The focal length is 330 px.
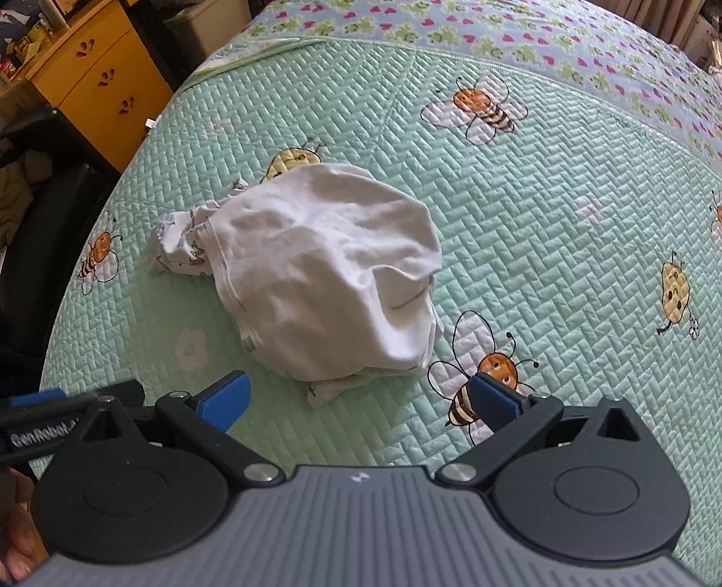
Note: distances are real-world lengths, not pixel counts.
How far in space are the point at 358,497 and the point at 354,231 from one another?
29.8cm

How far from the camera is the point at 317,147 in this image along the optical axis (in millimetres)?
424

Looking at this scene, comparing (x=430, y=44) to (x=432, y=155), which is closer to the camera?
(x=432, y=155)

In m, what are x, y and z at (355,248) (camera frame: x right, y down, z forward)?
(-0.006, -0.042, 0.315)

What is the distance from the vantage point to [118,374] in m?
0.344

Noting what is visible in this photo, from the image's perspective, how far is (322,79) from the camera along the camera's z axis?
0.475 m

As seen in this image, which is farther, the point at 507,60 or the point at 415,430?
the point at 507,60

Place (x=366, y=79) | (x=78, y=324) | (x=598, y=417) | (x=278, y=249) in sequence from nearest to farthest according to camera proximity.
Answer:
(x=598, y=417), (x=278, y=249), (x=78, y=324), (x=366, y=79)

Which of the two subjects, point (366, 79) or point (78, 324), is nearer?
point (78, 324)

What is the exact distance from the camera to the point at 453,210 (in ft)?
1.246

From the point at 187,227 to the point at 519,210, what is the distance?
404mm

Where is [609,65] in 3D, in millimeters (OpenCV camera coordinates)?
(576, -531, 484)

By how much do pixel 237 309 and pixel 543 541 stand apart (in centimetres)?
29.6

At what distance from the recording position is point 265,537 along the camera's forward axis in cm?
4.1

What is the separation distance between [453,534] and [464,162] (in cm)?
42.9

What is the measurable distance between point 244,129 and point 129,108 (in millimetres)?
847

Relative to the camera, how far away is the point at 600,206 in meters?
0.369

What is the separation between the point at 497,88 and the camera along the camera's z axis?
44.7cm

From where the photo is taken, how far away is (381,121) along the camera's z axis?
43.2 cm

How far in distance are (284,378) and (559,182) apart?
0.424 metres

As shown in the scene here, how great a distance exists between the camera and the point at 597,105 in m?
0.433

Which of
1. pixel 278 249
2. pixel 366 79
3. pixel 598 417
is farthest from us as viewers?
pixel 366 79

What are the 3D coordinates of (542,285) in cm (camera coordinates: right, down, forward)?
(20.3, -0.9, 34.4)
